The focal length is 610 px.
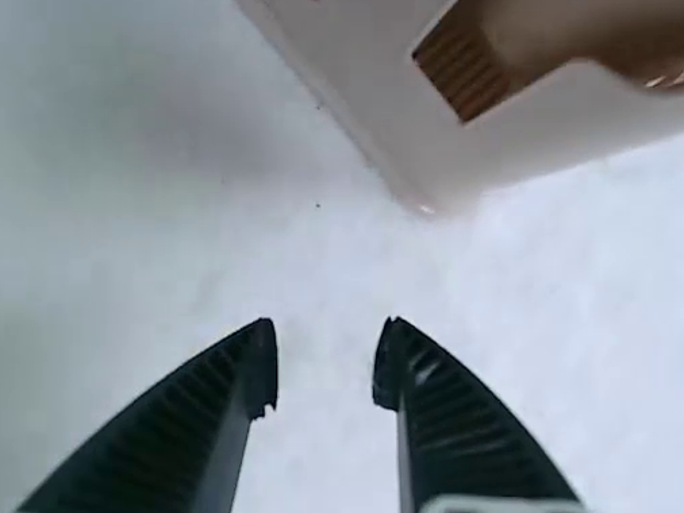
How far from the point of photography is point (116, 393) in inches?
7.21

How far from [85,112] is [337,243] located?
0.089m

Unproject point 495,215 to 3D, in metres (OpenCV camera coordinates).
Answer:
(0.055, -0.015, 0.220)

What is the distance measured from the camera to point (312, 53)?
19.2 cm

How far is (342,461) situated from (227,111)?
12.0cm

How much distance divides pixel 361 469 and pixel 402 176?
0.098 meters

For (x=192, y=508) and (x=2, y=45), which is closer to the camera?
(x=192, y=508)

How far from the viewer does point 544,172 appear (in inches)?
6.15

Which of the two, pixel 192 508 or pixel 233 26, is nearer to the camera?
pixel 192 508

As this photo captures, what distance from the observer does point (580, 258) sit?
22.7 cm

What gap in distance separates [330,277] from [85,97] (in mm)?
95

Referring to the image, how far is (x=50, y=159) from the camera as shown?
18.4 centimetres

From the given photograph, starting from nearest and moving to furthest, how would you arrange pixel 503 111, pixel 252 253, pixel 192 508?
pixel 192 508, pixel 503 111, pixel 252 253

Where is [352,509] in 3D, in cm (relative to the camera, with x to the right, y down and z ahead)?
(0.3, 8.2, 19.8)

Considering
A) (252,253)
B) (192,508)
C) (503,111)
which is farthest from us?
(252,253)

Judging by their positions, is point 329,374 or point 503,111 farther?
point 329,374

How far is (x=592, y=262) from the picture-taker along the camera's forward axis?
229mm

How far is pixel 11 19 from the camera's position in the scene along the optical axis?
0.604 feet

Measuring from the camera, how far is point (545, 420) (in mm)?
218

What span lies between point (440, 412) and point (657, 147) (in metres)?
0.187

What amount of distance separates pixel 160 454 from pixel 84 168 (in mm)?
122

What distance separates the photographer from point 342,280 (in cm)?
20.4

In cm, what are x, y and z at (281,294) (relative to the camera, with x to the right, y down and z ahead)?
(-2.0, 1.3, 19.8)
